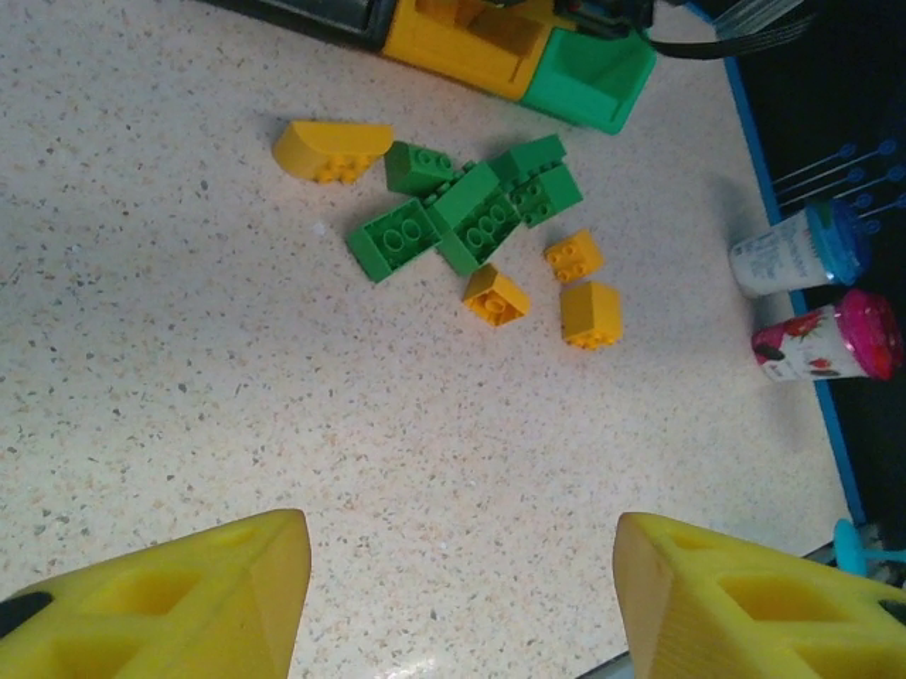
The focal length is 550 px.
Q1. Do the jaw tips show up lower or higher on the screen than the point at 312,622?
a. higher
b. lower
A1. a

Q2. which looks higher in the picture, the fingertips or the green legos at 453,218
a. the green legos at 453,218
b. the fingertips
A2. a

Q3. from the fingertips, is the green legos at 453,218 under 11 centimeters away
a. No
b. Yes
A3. a

